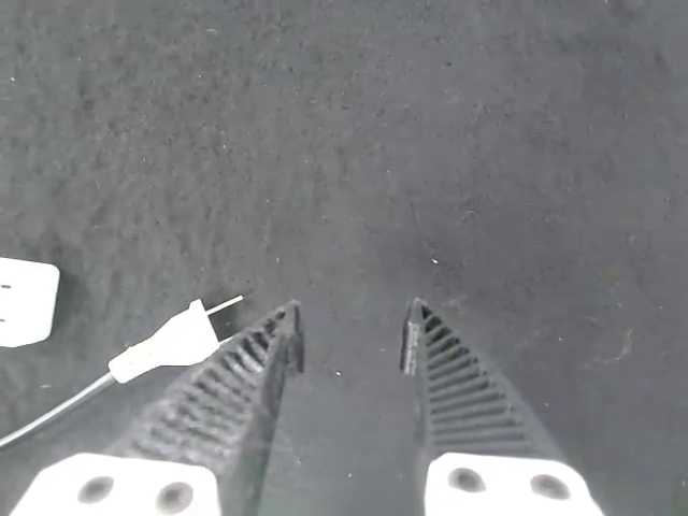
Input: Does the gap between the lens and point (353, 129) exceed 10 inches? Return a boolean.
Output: false
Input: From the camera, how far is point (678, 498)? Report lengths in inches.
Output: ~7.4 inches
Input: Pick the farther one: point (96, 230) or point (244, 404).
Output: point (96, 230)
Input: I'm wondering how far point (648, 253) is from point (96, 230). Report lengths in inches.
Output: ~8.5 inches
